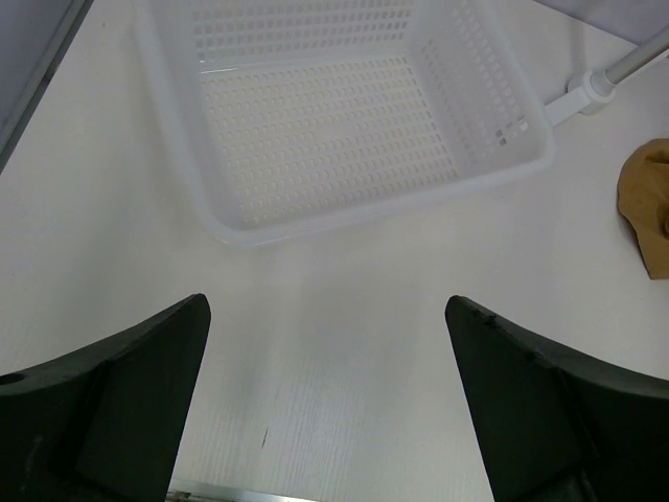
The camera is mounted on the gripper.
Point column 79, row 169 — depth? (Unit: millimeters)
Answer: approximately 373 millimeters
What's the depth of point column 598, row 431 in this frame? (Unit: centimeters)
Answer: approximately 6.6 centimeters
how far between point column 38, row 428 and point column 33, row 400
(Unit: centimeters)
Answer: approximately 0.5 centimeters
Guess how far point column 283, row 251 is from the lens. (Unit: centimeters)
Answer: approximately 40.1 centimeters
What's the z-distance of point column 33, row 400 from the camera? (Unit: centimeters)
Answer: approximately 6.3 centimeters
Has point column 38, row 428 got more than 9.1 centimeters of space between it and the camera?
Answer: no
